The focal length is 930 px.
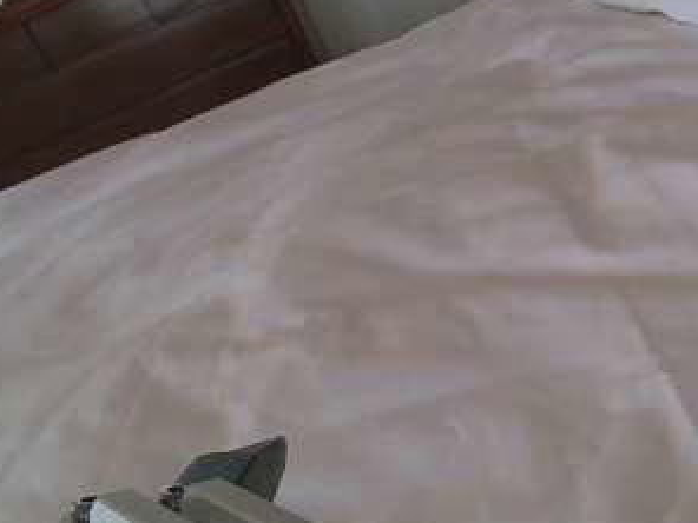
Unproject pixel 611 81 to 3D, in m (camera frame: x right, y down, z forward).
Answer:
(0.235, -0.161, 0.800)

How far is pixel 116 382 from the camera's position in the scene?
2.277 feet

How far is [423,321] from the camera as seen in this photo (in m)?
0.58

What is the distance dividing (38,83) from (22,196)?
5.509 ft

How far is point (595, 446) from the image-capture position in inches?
16.48

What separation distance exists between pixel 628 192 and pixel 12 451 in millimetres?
462

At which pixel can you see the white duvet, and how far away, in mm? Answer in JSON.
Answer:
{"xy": [498, 236], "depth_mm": 634}

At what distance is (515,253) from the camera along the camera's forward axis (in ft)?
1.99

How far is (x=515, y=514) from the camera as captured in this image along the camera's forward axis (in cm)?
40.7

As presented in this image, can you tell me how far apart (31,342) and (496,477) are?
55.4 cm

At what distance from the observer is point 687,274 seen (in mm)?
493

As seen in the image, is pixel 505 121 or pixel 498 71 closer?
pixel 505 121

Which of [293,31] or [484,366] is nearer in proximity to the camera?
[484,366]

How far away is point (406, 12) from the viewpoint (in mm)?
3362

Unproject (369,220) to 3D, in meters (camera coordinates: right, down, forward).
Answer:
(0.018, -0.033, 0.738)

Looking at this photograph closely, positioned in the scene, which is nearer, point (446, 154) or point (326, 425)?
point (326, 425)

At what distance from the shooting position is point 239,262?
790 mm

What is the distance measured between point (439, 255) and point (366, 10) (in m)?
2.87
